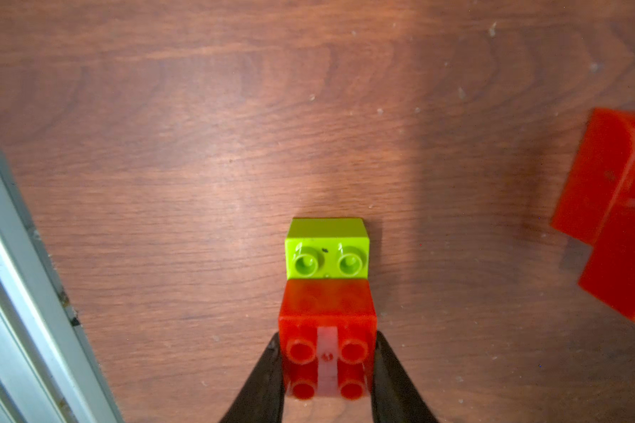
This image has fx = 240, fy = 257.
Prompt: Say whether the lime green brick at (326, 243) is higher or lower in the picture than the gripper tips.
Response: In the picture, the lime green brick at (326, 243) appears higher than the gripper tips.

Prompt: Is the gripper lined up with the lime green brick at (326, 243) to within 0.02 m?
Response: no

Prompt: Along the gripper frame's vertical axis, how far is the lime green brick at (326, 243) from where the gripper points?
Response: It's 3.7 cm up.

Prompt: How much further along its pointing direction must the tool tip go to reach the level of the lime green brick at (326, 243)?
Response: Around 1.3 cm to go.

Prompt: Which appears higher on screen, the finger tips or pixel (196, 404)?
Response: In the image, the finger tips appear higher than pixel (196, 404).

